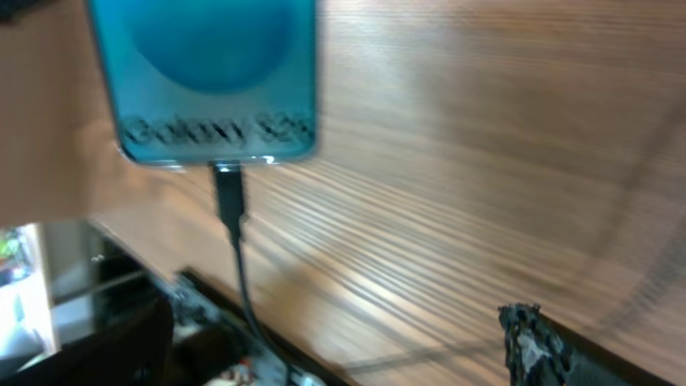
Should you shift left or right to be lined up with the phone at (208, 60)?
left
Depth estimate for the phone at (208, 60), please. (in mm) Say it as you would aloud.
one hundred nine millimetres
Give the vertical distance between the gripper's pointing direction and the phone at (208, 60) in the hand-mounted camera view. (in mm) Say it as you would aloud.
up sixty-three millimetres
